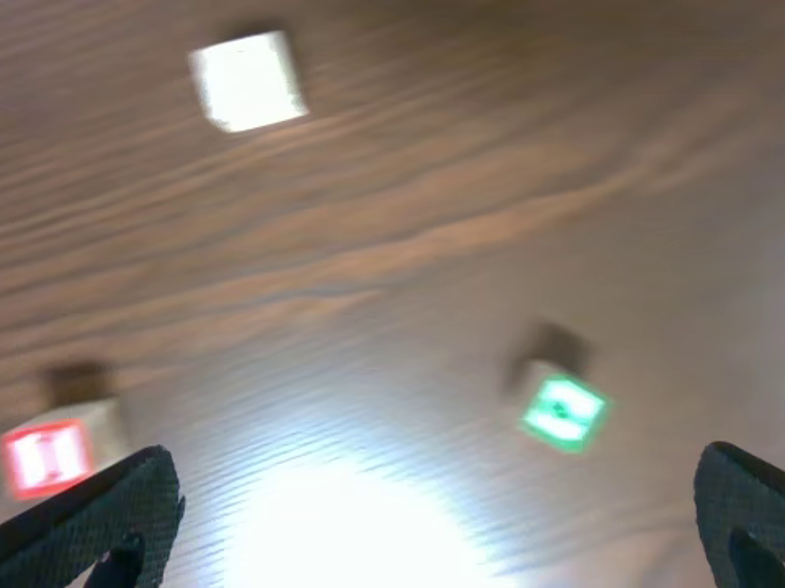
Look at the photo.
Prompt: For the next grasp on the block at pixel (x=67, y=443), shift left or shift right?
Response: left

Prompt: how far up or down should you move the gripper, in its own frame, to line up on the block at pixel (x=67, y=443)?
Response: down: 8.2 centimetres

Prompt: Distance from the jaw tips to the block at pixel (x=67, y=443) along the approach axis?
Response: roughly 10.5 centimetres

